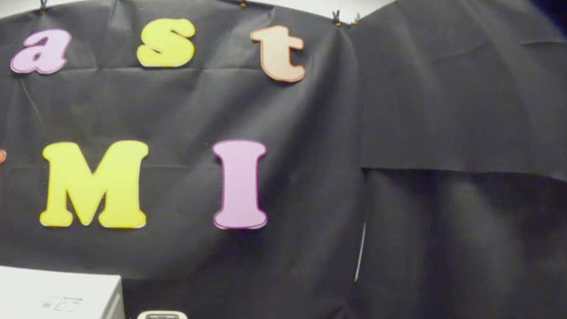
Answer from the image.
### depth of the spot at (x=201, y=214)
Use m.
0.851 metres

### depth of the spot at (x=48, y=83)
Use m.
0.724 metres

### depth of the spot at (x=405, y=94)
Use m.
0.896 metres

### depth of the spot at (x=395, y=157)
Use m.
0.918 metres

